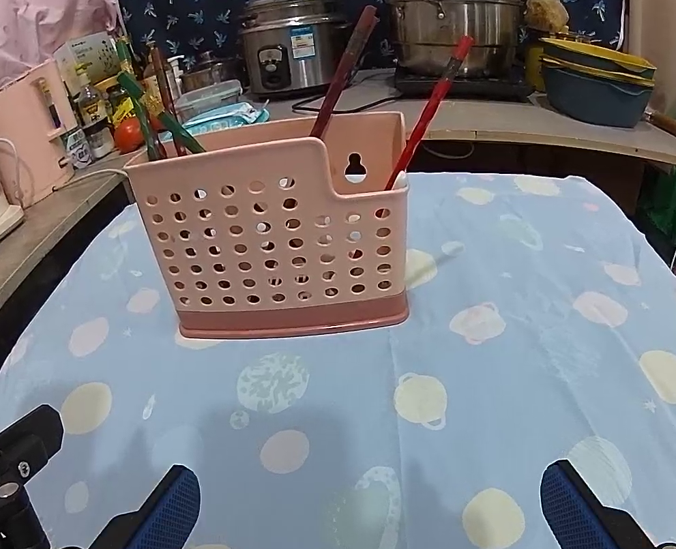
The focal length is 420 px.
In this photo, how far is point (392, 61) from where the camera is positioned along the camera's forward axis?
113.0 centimetres

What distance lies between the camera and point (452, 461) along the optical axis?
0.700ft

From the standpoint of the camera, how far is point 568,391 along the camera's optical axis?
23.8 cm

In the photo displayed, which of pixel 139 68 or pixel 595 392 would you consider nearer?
pixel 595 392

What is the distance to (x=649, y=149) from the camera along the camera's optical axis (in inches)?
22.13

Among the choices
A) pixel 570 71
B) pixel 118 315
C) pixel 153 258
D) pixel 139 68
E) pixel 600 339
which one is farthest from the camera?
pixel 139 68

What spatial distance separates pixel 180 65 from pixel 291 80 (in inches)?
20.04

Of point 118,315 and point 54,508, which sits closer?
point 54,508

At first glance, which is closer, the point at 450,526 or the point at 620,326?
the point at 450,526

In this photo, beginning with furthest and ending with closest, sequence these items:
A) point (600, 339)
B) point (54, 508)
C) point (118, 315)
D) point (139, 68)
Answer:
point (139, 68) → point (118, 315) → point (600, 339) → point (54, 508)

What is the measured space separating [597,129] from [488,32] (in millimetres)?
282

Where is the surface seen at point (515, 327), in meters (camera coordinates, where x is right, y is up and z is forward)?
(0.131, -0.036, 0.292)

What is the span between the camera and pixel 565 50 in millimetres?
606

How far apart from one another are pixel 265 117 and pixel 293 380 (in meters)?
0.574

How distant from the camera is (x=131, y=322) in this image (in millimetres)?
350

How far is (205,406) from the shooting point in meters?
0.268

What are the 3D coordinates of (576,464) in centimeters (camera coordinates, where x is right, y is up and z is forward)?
(13.7, -10.4, 19.6)

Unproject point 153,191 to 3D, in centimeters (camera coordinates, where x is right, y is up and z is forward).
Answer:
(-12.1, 5.9, 25.8)

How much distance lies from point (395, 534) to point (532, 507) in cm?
7.6

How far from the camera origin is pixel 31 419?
11.6 centimetres

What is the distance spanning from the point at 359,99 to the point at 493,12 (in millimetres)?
332

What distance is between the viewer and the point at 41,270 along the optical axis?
1.538ft

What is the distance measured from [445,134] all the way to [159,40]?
1041 millimetres
